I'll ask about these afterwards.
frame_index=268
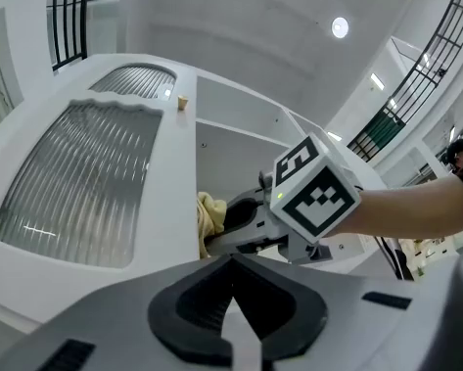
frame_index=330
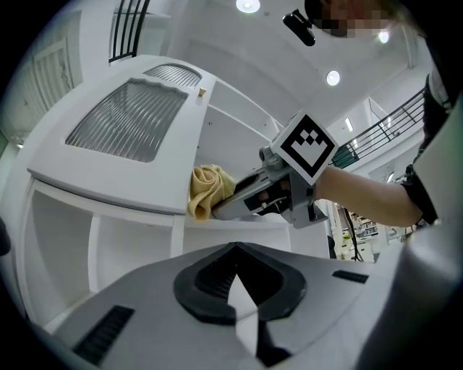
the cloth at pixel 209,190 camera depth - 0.15 meters
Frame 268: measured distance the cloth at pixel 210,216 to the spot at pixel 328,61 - 4.46 meters
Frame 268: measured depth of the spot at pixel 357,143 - 3.13 meters
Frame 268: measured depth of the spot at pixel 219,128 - 0.29 meters
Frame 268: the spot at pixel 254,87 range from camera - 3.08 meters
